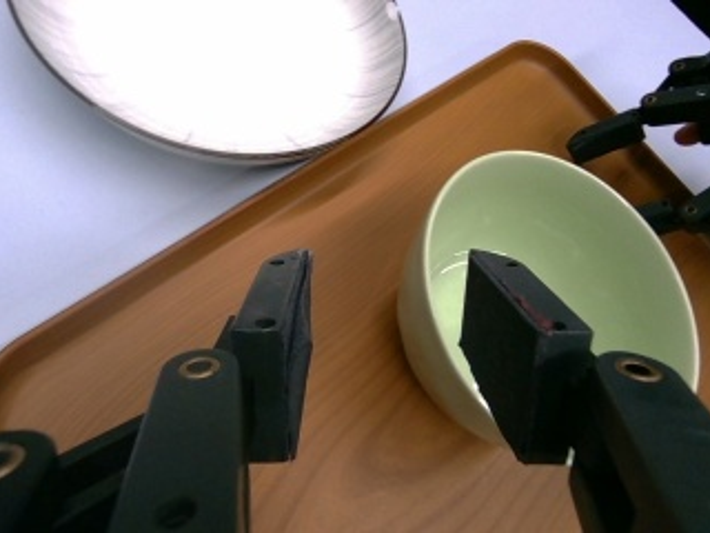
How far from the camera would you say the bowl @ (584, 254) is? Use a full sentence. The estimated depth of the bowl @ (584, 254) from the camera is 288 mm.
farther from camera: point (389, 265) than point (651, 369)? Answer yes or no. yes
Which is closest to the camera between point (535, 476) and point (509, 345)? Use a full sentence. Between point (535, 476) and point (509, 345), the one that comes first in depth is point (509, 345).
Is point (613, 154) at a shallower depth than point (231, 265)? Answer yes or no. no
